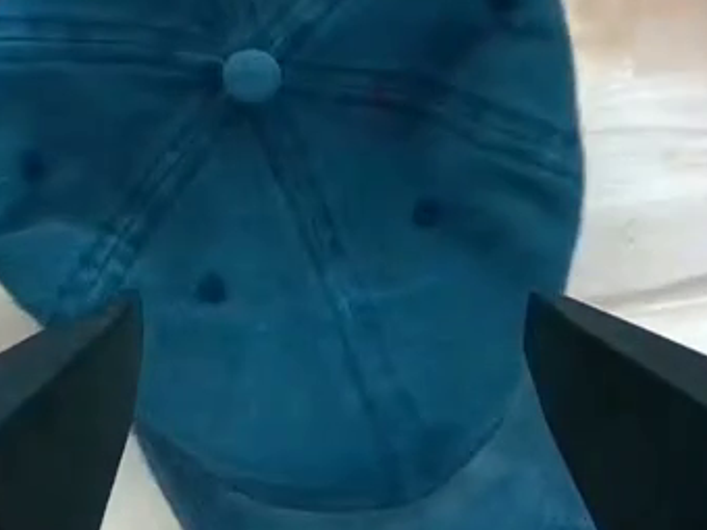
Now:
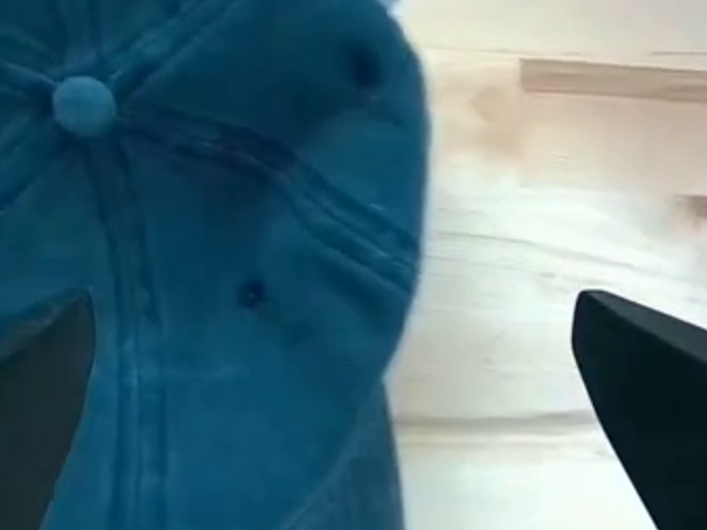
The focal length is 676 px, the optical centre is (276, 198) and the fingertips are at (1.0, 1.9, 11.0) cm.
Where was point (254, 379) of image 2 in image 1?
[449, 286]
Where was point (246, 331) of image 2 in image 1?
[431, 247]
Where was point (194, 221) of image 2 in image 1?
[360, 161]
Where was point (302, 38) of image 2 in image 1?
out of view
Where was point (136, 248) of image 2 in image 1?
[312, 194]
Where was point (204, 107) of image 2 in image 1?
[359, 57]
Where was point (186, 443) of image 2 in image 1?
[404, 348]
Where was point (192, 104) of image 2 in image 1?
[347, 57]
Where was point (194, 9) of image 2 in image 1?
out of view
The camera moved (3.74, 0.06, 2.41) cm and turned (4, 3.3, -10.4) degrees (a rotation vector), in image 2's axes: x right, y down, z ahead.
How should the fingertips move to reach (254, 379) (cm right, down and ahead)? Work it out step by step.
Match in image 1: (449, 286)
Lens distortion: small
Corrected for the turn = (449, 286) rotated by (-4, -3.3, 10.4) degrees = (387, 359)
Parallax in x = 387 - 254 = 133 px
Pixels from centre = 387 - 276 = 111 px
Depth = (focal length · move right - pixels from centre · move ahead) / parallax = (676 · 3.74 - 111 · 2.41) / 133 = (2528.24 - 267.51) / 133 = 2260.73 / 133 = 17.0 cm
Right of the camera = (x - centre x) · depth / focal length = (254 - 276) · 17.0 / 676 = -0.6 cm
Down from the camera = (y - centre y) · depth / focal length = (379 - 198) · 17.0 / 676 = 4.6 cm
Offset = (right, down, depth) - fingertips = (-0.6, 4.6, 17.0) - (1.0, 1.9, 11.0) = (-1.6, 2.7, 6.0) cm
Between the fingers? no
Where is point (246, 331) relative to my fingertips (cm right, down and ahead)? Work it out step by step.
Match in image 1: (431, 247)
Lens distortion: small
Corrected for the turn = (431, 247) rotated by (-4, -3.3, 10.4) degrees = (376, 317)
Parallax in x = 376 - 246 = 130 px
Pixels from centre = 376 - 276 = 100 px
Depth = (focal length · move right - pixels from centre · move ahead) / parallax = (676 · 3.74 - 100 · 2.41) / 130 = (2528.24 - 241) / 130 = 2287.24 / 130 = 17.6 cm
Right of the camera = (x - centre x) · depth / focal length = (246 - 276) · 17.6 / 676 = -0.8 cm
Down from the camera = (y - centre y) · depth / focal length = (331 - 198) · 17.6 / 676 = 3.5 cm
Offset = (right, down, depth) - fingertips = (-0.8, 3.5, 17.6) - (1.0, 1.9, 11.0) = (-1.8, 1.6, 6.6) cm
Between the fingers? no
